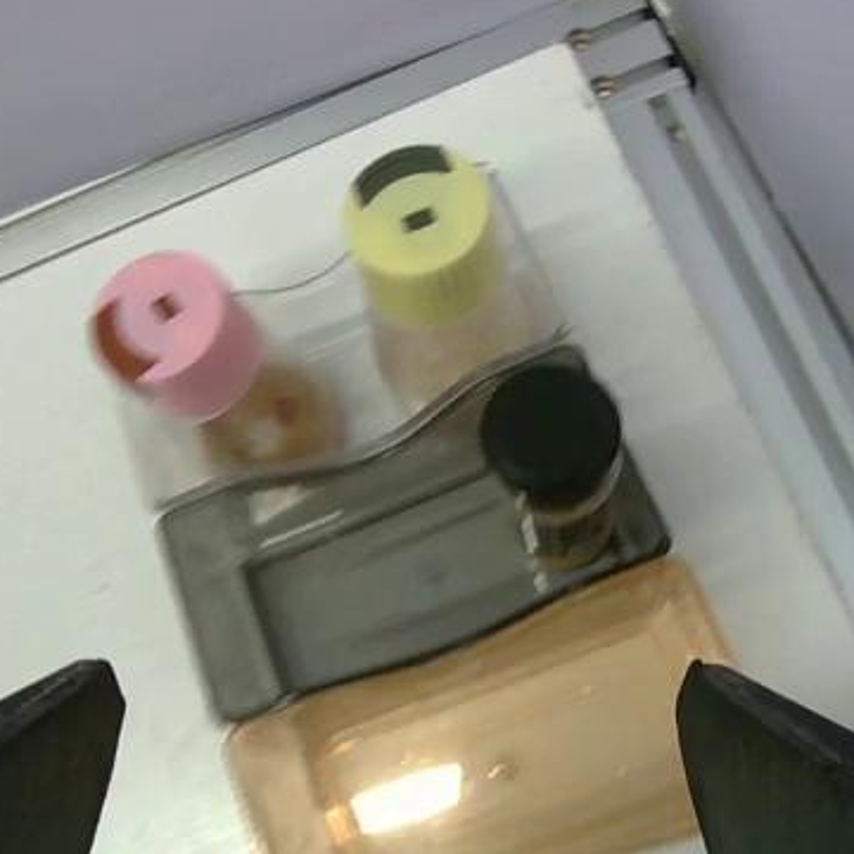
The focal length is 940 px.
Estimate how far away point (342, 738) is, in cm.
35.9
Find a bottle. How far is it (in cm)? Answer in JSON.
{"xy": [451, 309], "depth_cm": 30.0}
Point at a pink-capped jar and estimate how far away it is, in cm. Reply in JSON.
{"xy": [236, 409], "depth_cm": 32.6}
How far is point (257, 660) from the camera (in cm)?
36.3
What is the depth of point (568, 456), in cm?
26.1
